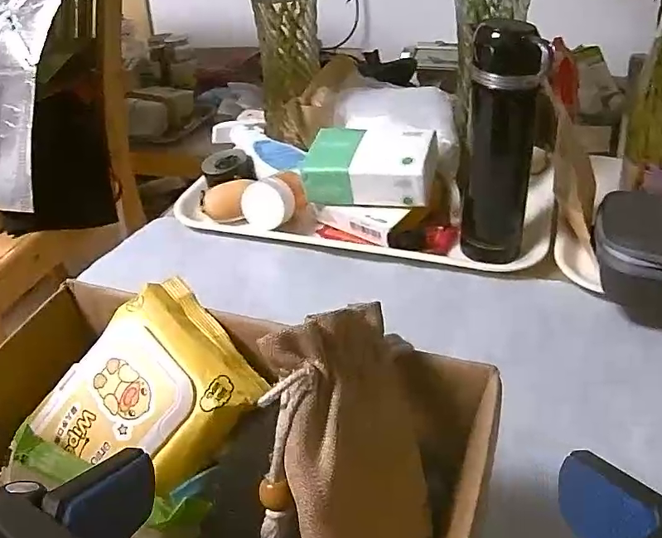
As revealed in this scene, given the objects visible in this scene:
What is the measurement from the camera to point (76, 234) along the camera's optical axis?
876 mm

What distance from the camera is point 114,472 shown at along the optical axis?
0.350ft

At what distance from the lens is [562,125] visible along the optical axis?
1.939 feet

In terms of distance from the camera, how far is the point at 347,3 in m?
1.236

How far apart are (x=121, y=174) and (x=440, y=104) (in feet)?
1.768

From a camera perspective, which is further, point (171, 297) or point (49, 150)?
point (49, 150)

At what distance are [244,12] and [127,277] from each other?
89.6cm

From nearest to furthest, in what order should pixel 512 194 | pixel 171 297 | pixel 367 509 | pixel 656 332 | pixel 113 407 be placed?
pixel 367 509 → pixel 113 407 → pixel 171 297 → pixel 656 332 → pixel 512 194

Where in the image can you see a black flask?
[499, 144]

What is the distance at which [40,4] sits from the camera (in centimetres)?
73.1

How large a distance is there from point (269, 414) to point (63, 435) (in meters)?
0.107

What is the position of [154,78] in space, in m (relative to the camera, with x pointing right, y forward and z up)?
(-0.389, 1.288, 0.421)

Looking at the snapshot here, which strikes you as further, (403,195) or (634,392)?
(403,195)

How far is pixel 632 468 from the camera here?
15.71 inches

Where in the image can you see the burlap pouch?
(369, 459)

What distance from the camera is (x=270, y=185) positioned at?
651mm

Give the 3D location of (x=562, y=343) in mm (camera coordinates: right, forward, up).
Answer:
(202, 514, -64)

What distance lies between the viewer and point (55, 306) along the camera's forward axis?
0.348 metres

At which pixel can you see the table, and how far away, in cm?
(576,360), 49.7 cm

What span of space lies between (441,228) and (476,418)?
39.4 cm
